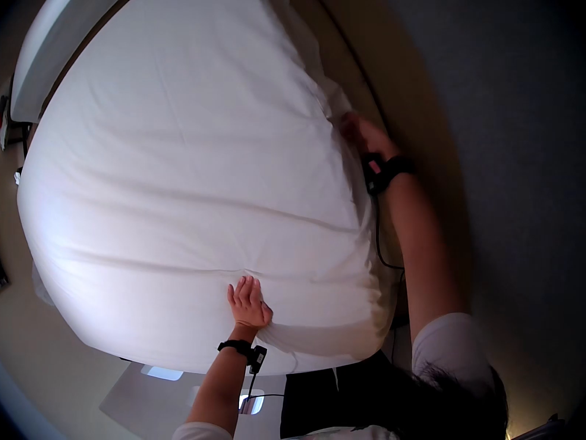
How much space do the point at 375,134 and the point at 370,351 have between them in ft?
1.613

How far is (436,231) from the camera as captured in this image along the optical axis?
0.296 metres

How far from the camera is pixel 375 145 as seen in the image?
0.392 m

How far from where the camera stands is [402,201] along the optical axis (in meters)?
0.326

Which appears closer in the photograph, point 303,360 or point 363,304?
point 363,304

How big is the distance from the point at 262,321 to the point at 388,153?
442 mm

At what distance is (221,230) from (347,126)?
32.9 cm

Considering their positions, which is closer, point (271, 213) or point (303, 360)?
point (271, 213)

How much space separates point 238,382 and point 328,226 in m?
0.356

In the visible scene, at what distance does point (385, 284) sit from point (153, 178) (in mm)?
577

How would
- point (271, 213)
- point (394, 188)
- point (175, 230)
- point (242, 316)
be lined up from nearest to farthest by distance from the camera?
1. point (394, 188)
2. point (271, 213)
3. point (175, 230)
4. point (242, 316)

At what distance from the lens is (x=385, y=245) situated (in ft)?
1.379

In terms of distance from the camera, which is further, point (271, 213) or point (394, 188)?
point (271, 213)

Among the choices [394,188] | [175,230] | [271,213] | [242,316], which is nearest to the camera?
[394,188]

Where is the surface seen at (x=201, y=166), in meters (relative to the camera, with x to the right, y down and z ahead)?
(-0.168, -0.099, 0.381)

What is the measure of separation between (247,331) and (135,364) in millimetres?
2070

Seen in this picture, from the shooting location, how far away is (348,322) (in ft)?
1.455

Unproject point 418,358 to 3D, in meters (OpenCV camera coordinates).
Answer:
(0.139, 0.153, 0.185)

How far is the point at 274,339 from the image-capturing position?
504 millimetres

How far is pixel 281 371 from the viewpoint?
1.726 ft

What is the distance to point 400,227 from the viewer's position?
32.8cm

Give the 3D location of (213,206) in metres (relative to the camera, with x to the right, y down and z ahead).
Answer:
(-0.150, -0.024, 0.406)

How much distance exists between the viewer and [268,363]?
0.529m
